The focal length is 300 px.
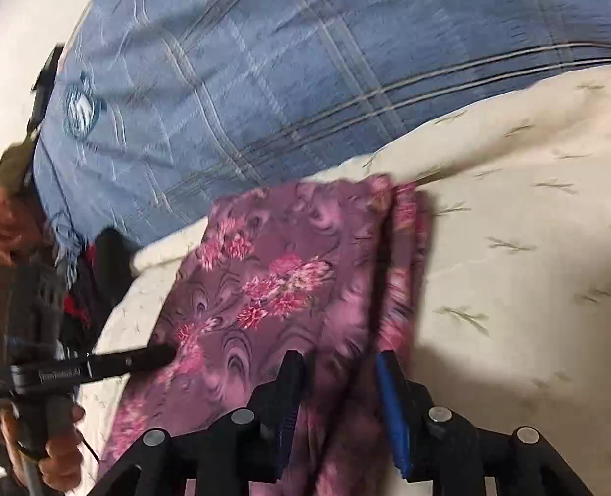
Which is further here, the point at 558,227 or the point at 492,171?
the point at 492,171

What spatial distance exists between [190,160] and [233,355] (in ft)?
0.846

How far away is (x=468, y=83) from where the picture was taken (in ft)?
0.579

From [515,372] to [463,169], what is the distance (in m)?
0.143

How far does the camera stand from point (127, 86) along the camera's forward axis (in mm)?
302

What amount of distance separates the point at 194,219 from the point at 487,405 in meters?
0.385

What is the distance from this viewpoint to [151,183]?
0.382m

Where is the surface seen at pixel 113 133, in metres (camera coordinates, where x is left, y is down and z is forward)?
(0.281, -0.172, 0.356)

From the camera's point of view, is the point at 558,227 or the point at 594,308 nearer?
the point at 594,308

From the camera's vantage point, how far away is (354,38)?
0.191 meters

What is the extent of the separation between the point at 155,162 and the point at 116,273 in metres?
0.245

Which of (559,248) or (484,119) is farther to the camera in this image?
(484,119)

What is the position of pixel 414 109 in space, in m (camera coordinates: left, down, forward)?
(-0.082, -0.110, 0.209)

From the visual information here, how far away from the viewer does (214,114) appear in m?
0.287

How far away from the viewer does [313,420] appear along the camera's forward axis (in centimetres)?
10.5

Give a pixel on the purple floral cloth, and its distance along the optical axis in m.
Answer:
(281, 288), 0.172 m

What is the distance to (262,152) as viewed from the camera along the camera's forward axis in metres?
0.294

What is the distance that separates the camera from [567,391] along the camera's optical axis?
0.232 feet
